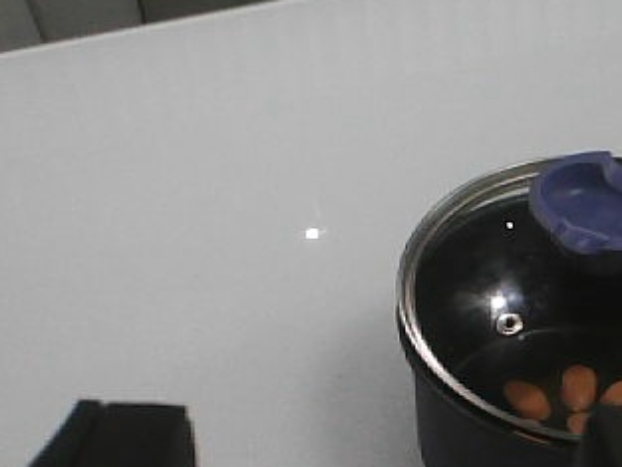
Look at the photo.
Prompt: Who's farther from the camera here, the spot at x=384, y=263 or the spot at x=102, y=173?
Response: the spot at x=102, y=173

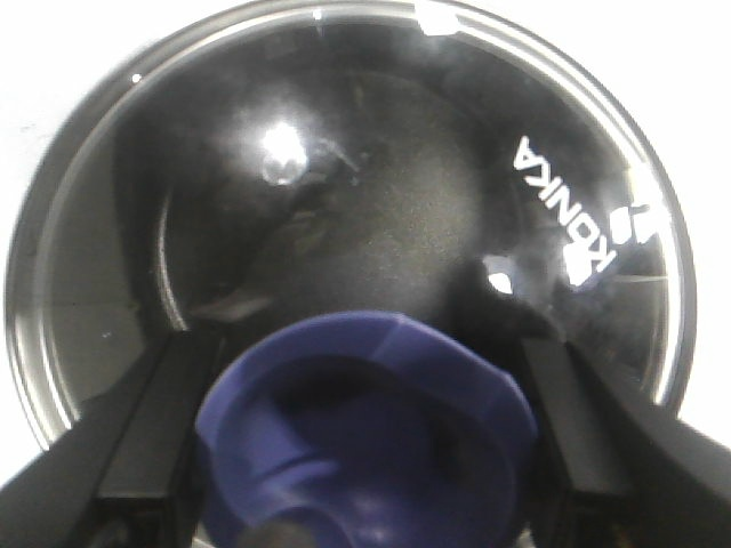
Prompt: Who's farther from the camera here, the spot at x=640, y=303 or the spot at x=3, y=109?
Response: the spot at x=3, y=109

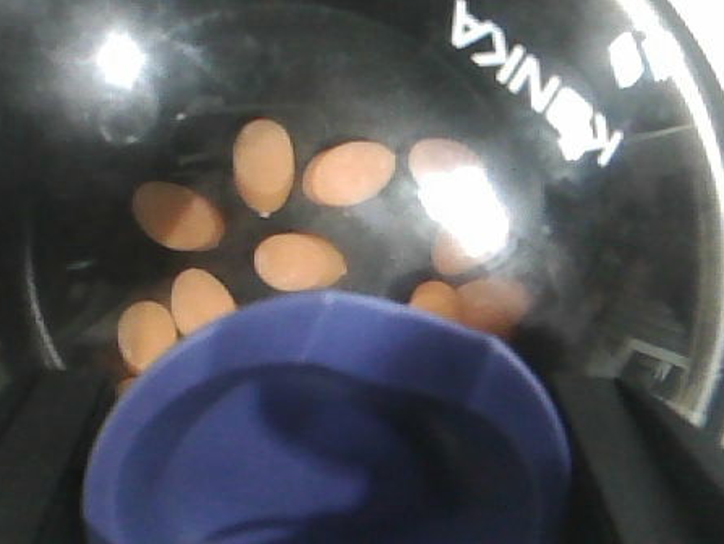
Prompt: Who's farther from the camera here, the spot at x=208, y=517 or the spot at x=655, y=178?
Response: the spot at x=655, y=178

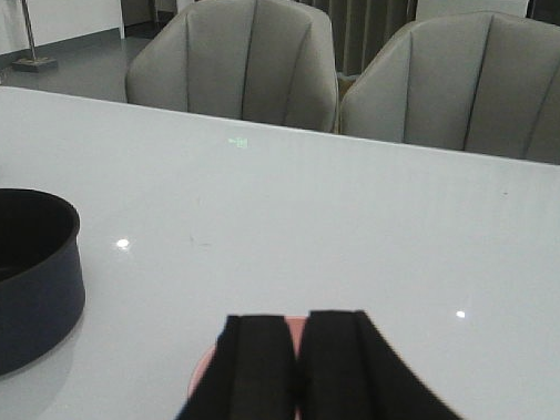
Prompt: Who's farther from the camera here, the spot at x=521, y=132 or the spot at x=210, y=231?
Response: the spot at x=521, y=132

